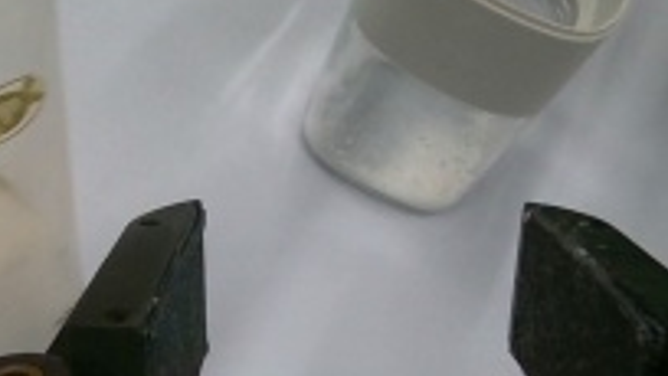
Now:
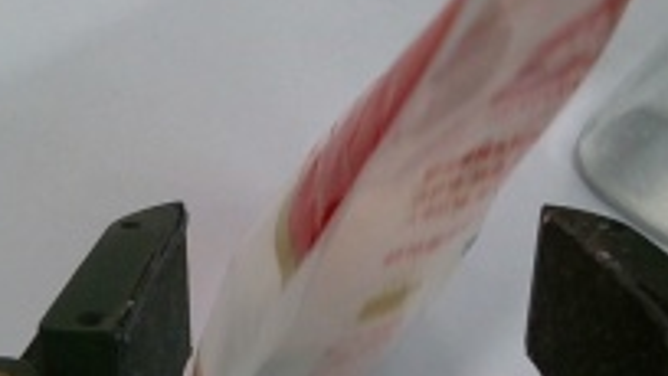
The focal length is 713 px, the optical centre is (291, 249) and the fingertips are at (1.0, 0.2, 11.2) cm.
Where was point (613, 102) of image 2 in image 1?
[326, 74]
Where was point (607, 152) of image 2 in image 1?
[333, 124]
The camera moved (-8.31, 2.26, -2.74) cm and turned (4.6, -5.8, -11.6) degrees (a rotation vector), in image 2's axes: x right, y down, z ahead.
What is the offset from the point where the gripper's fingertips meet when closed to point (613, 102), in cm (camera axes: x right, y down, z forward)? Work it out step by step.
Match in image 1: (326, 74)
Lens distortion: small
Corrected for the turn = (326, 74) rotated by (-4.6, 5.8, 11.6) degrees = (426, 149)
Shift in x = 426 - 613 = -187 px
Pixels from centre = 426 - 291 = 135 px
Depth = (focal length * move right - pixels from centre * move ahead) / shift = (713 * (-8.31) - 135 * (-2.74)) / (-187) = (-5925.03 - (-369.9)) / (-187) = -5555.13 / (-187) = 29.7 cm
Right of the camera = (x - centre x) * depth / focal length = (613 - 291) * 29.7 / 713 = 13.4 cm
Down from the camera = (y - centre y) * depth / focal length = (102 - 249) * 29.7 / 713 = -6.1 cm
From the fingertips = (right, down, depth) - fingertips = (13.4, -6.1, 29.7) - (1.0, 0.2, 11.2) = (12.4, -6.3, 18.5) cm
If I closed now, would that point be between the fingertips? no
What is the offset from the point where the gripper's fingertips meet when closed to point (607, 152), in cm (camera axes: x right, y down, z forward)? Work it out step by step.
Match in image 1: (333, 124)
Lens distortion: small
Corrected for the turn = (333, 124) rotated by (-4.6, 5.8, 11.6) degrees = (424, 199)
Shift in x = 424 - 607 = -183 px
Pixels from centre = 424 - 291 = 133 px
Depth = (focal length * move right - pixels from centre * move ahead) / shift = (713 * (-8.31) - 133 * (-2.74)) / (-183) = (-5925.03 - (-364.42)) / (-183) = -5560.61 / (-183) = 30.4 cm
Right of the camera = (x - centre x) * depth / focal length = (607 - 291) * 30.4 / 713 = 13.5 cm
Down from the camera = (y - centre y) * depth / focal length = (152 - 249) * 30.4 / 713 = -4.1 cm
From the fingertips = (right, down, depth) - fingertips = (13.5, -4.1, 30.4) - (1.0, 0.2, 11.2) = (12.5, -4.3, 19.2) cm
If I closed now, would that point be between the fingertips? no
